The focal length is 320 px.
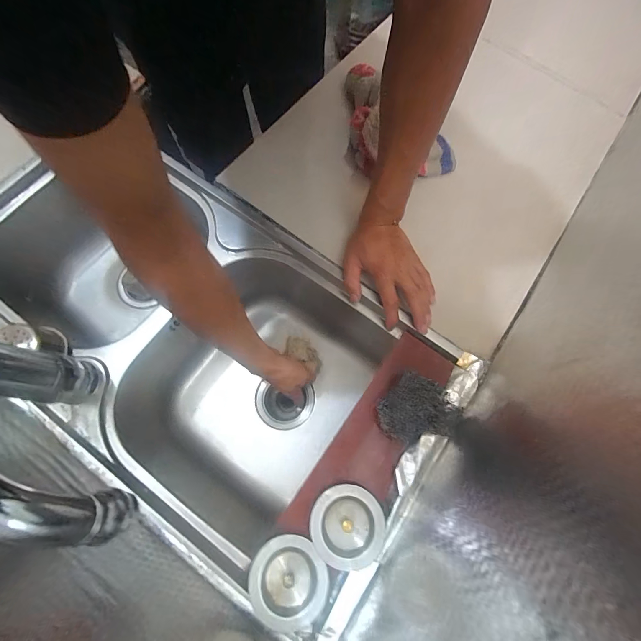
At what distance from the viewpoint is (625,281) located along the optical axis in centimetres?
28.1

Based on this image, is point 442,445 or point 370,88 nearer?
point 442,445

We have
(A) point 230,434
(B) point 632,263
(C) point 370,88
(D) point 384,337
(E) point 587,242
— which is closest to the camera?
(B) point 632,263

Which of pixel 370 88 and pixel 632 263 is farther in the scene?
pixel 370 88

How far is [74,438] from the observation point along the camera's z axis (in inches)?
15.63

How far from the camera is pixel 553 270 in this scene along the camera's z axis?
459 millimetres

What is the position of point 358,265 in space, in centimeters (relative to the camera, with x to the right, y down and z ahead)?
(5.4, -7.7, 44.7)

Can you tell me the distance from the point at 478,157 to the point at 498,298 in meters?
0.33

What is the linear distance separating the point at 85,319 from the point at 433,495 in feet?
2.17

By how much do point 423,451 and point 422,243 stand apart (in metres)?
0.39

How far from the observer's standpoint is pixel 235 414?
618 millimetres

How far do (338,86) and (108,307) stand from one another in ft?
2.19

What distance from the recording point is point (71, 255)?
612 mm

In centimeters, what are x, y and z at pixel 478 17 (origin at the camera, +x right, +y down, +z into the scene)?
(14.3, -27.5, 28.6)

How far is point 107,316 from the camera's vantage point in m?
0.62

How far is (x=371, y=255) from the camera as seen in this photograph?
44.1cm

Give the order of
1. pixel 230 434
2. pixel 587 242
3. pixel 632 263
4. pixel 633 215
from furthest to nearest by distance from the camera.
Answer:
pixel 230 434
pixel 587 242
pixel 633 215
pixel 632 263

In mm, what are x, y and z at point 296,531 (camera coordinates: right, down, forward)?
(-29, 250, 374)

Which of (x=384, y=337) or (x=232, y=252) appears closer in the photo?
(x=232, y=252)

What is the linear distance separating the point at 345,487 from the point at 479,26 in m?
0.50

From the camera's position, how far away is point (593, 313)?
29.1 centimetres

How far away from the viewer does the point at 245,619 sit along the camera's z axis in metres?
0.34

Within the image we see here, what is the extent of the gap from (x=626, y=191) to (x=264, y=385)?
0.63m
